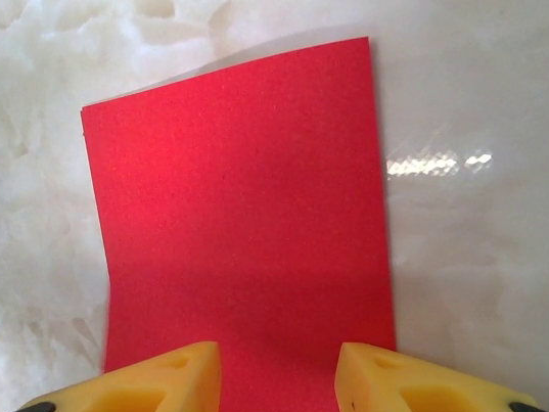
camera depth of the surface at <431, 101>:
7.2 centimetres.
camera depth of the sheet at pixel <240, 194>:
9.7 centimetres.
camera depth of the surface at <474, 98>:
6.8 centimetres.
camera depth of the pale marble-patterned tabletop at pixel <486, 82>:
6.7 centimetres.
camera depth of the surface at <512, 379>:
7.3 centimetres.
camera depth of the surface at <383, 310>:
8.4 centimetres.
